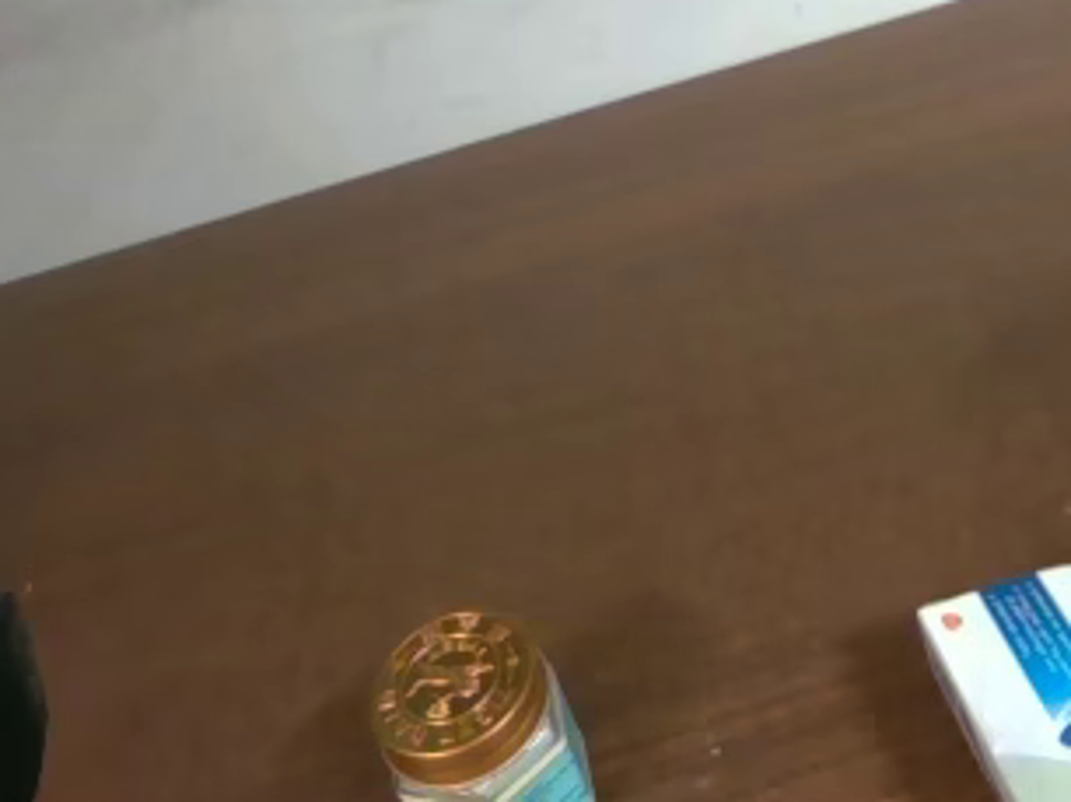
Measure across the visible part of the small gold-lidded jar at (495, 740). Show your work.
Physical size: about 3.9 cm
Opposite edges: (397, 782), (569, 710)
Size in pixels = sqrt((569 - 397)^2 + (782 - 710)^2) = 186 px
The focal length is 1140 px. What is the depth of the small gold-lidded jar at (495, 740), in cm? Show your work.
Distance = focal length * physical size / size in pixels = 1140 * 3.9 / 186 = 23.9 cm
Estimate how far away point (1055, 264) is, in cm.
40.2
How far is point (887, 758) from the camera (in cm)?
26.1
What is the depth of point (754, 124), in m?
0.558
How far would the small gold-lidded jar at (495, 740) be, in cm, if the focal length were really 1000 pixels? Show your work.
Distance = focal length * physical size / size in pixels = 1000 * 3.9 / 186 = 21.0 cm
